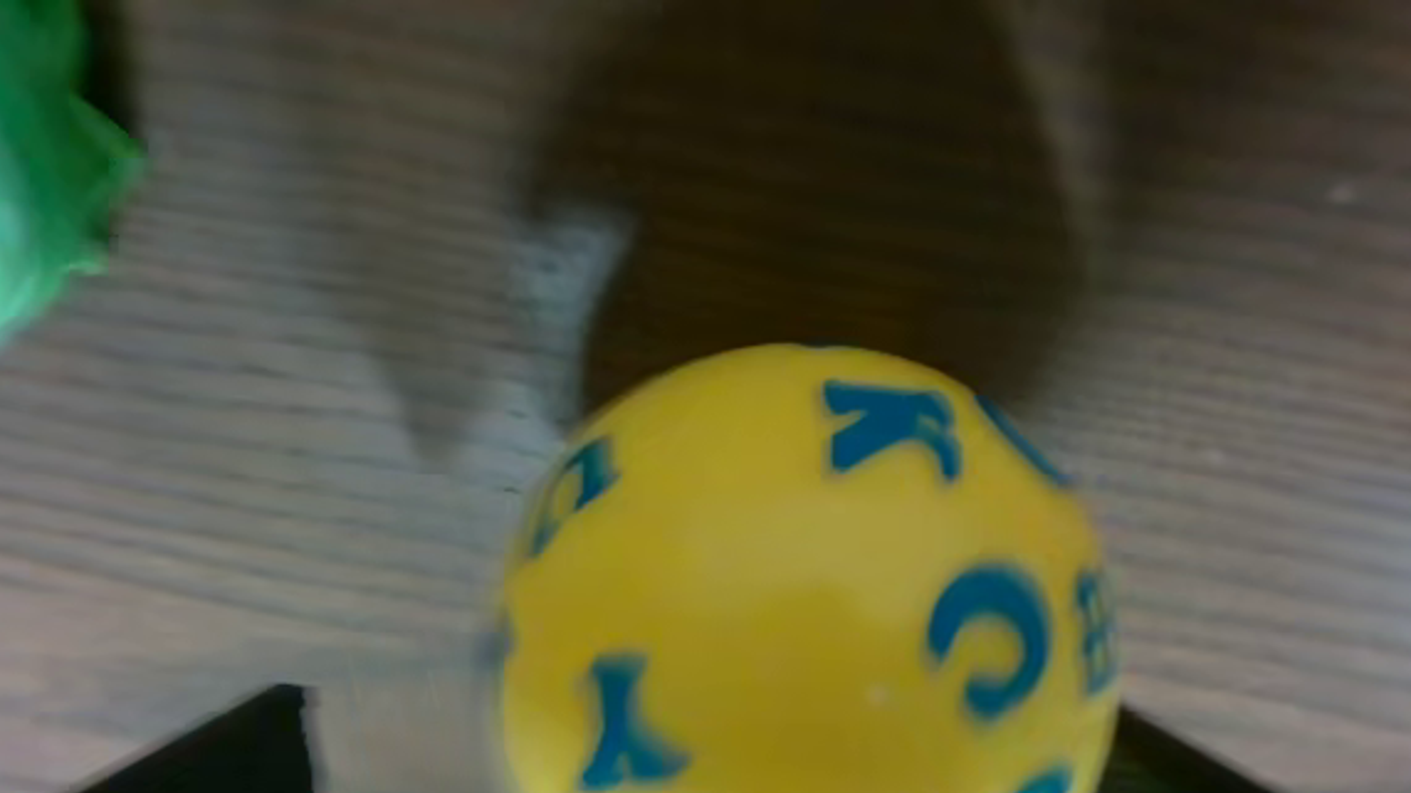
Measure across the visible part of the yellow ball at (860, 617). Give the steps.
Physical size ~ 5.6 cm
Edges: (505, 617), (1110, 617)
Size in pixels = 1110 - 505 = 605 px
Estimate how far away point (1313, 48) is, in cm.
8.0
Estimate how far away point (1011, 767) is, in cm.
6.5
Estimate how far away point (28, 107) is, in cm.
7.3
